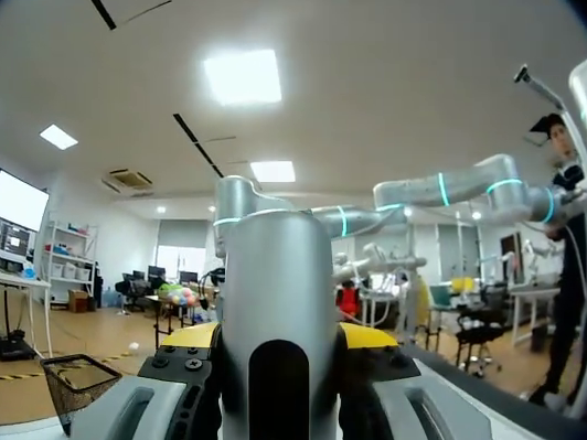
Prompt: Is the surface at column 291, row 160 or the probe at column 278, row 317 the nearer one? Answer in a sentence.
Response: For the surface at column 291, row 160 versus the probe at column 278, row 317, closer to the camera is the probe at column 278, row 317.

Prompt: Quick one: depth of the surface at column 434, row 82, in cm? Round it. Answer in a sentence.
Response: The surface at column 434, row 82 has a depth from the camera of 161 centimeters.

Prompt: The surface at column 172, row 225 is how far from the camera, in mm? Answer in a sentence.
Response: The camera sees the surface at column 172, row 225 at a depth of 5263 millimeters.

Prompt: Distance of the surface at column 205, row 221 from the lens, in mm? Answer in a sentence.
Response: Along the camera's viewing axis, the surface at column 205, row 221 is 5268 millimeters out.

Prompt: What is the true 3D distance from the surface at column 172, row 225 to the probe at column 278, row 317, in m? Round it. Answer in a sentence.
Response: The vector from the surface at column 172, row 225 to the probe at column 278, row 317 has a length of 5.99 meters.

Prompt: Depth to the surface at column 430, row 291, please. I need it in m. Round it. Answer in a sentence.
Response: The surface at column 430, row 291 sits 2.14 meters from the camera.

